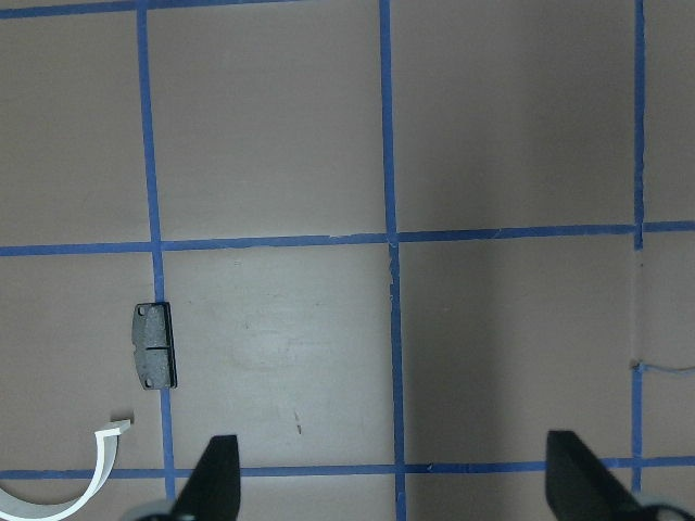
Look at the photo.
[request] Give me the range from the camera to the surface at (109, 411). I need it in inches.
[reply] approx. 21 in
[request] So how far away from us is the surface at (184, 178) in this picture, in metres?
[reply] approx. 0.51 m
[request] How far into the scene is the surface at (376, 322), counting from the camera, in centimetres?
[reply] approx. 51 cm
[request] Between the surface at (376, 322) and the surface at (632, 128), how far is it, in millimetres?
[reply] approx. 315 mm
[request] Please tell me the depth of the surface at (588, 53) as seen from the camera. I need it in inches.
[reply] approx. 19 in
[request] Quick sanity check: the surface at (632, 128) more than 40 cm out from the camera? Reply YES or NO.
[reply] YES
